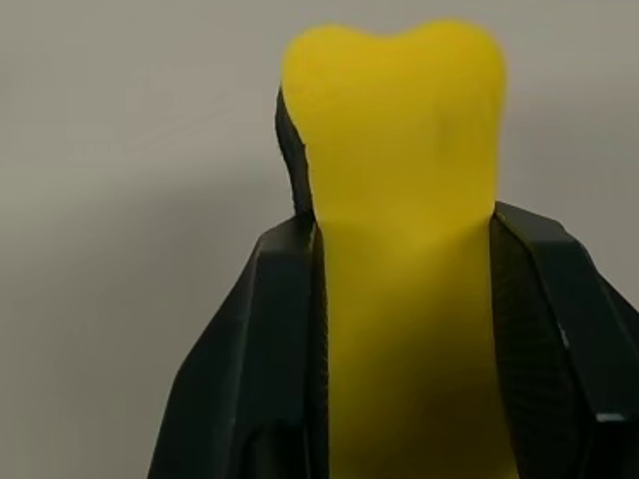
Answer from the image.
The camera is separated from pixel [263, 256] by 8.1 cm.
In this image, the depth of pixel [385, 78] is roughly 9.1 cm.
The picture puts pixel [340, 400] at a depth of 9.2 cm.
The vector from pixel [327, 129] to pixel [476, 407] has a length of 4.2 cm.
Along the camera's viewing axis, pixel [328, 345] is 8.8 cm out.
